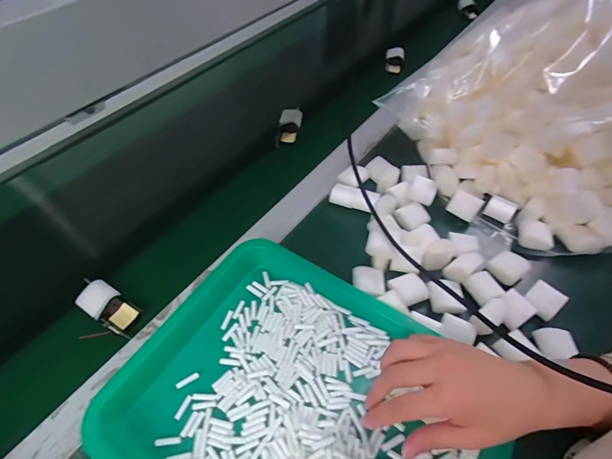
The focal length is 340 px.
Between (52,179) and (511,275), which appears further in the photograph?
(52,179)

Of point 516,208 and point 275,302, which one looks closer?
point 275,302

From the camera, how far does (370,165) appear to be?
51.9cm

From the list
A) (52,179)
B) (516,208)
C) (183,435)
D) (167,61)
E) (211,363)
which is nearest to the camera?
(183,435)

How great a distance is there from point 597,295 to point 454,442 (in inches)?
11.92

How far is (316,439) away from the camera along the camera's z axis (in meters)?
0.31

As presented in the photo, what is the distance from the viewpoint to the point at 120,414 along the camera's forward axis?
12.58 inches

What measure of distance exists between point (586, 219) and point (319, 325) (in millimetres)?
367

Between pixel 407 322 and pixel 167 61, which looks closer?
pixel 407 322

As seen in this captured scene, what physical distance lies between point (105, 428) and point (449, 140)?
1.735 feet

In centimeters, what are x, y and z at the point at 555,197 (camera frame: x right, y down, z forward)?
(32.7, -4.2, 44.7)

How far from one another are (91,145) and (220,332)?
50.7 centimetres

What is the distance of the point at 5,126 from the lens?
616 millimetres

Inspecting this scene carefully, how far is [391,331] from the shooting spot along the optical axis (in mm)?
362

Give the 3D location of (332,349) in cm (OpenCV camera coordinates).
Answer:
(2.8, 12.7, 36.2)

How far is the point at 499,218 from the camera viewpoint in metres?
0.47

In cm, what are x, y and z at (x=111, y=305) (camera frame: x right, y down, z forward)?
(-23.3, 9.1, 40.8)

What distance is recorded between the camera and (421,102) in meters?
0.48

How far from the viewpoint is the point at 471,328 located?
36.3 cm

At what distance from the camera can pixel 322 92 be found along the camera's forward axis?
1.11 meters

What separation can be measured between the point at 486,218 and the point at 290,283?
29.0 cm

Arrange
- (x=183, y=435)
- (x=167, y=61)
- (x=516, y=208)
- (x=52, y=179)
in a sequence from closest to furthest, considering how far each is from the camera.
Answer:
(x=183, y=435)
(x=516, y=208)
(x=167, y=61)
(x=52, y=179)

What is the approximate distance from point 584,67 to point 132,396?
2.159 feet
